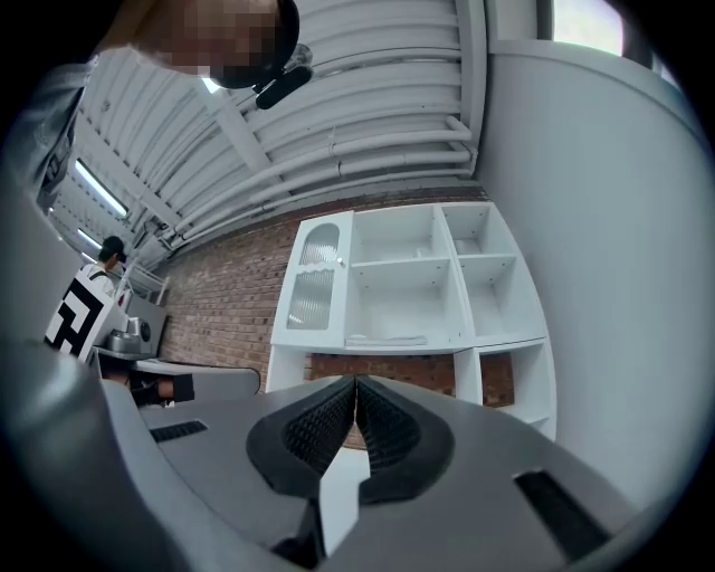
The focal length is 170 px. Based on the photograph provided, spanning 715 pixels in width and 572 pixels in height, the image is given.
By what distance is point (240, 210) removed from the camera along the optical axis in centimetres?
146.3

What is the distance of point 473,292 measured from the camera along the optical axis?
73.5 cm

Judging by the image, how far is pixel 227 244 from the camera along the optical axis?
162.1 centimetres

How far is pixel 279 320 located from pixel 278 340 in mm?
80

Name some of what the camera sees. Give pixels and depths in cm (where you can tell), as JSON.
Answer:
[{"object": "red brick wall", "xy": [223, 302], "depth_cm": 121.8}, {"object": "flat white book", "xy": [385, 337]}]

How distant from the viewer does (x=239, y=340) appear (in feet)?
3.336

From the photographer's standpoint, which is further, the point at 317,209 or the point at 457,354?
the point at 317,209

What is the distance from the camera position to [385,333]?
0.763 m

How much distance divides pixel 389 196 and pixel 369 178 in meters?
0.224

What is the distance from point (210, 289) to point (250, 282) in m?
0.595

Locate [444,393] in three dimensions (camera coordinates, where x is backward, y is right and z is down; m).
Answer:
(-0.646, 0.397, 0.472)

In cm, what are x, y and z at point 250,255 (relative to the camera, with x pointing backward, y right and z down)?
(-138.2, -97.4, -32.2)

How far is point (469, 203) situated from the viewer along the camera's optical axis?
2.240 feet

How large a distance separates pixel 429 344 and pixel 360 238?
63.8 centimetres

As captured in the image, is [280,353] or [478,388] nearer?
[478,388]

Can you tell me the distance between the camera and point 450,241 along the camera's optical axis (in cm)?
61.5

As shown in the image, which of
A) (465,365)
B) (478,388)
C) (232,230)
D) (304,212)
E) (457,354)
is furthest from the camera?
(232,230)

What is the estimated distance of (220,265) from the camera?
4.819ft
